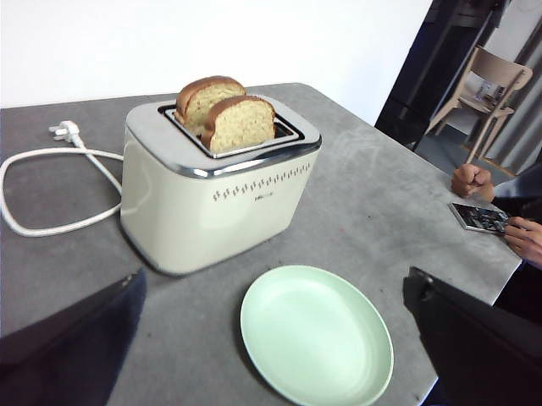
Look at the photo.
**Question:** farther from camera: the point at 455,257 or the point at 146,236?
**Answer:** point at 455,257

**Question:** Tell me the distance from the camera to the tan speckled bread slice near 241,124. In cm, please. Number only.
**Answer:** 46.0

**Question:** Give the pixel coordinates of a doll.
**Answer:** not in frame

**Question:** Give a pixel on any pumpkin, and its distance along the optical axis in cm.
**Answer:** not visible

